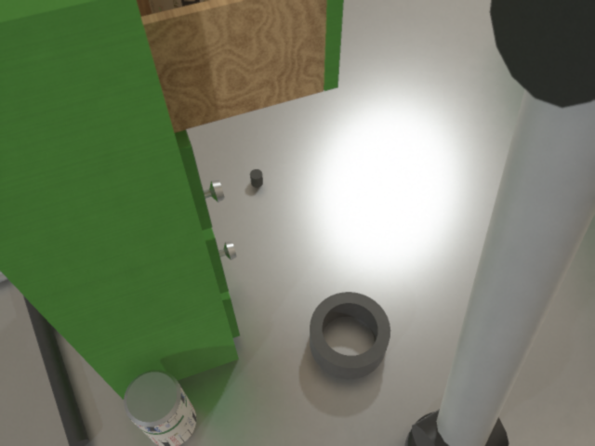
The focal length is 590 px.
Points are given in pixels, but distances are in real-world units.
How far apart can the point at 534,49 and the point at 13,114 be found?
0.295 metres

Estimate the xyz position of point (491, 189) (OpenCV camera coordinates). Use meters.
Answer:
(0.322, -0.056, 0.977)

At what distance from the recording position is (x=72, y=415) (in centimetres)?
76.3

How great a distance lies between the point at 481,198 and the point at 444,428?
460 millimetres

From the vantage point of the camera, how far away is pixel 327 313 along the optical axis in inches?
32.04

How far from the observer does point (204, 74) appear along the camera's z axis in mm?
420

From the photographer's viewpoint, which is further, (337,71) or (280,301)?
(280,301)

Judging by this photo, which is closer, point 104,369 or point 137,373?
point 104,369

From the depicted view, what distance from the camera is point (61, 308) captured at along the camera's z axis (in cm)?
55.6

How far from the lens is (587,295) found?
87.2 centimetres

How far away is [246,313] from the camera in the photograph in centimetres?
86.3

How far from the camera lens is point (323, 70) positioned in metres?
0.459

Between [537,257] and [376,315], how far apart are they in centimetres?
46.4

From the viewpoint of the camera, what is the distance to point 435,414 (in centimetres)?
66.4

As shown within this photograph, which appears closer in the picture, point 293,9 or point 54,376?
point 293,9

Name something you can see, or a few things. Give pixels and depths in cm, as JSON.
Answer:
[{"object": "can", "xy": [160, 408], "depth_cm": 67.1}]

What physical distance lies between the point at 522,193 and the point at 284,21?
19.8 centimetres

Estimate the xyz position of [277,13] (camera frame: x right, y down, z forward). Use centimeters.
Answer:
(-1.4, -14.3, 39.9)
